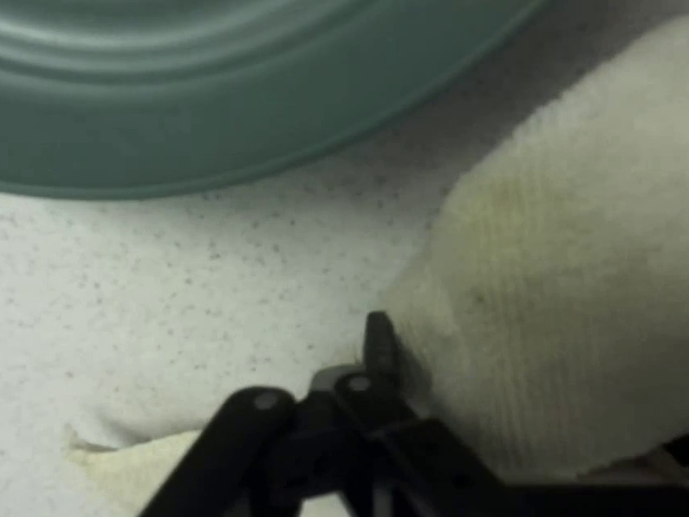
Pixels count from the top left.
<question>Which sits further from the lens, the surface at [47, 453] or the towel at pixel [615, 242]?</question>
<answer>the surface at [47, 453]</answer>
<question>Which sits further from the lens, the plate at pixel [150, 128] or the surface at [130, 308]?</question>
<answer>the surface at [130, 308]</answer>
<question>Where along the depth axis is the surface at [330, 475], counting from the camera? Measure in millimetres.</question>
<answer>118mm</answer>
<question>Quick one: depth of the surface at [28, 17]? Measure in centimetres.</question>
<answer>13.6cm</answer>
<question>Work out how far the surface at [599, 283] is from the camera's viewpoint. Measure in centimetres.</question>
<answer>11.3cm</answer>
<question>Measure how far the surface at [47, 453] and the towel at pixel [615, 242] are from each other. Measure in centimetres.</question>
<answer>21.9cm</answer>
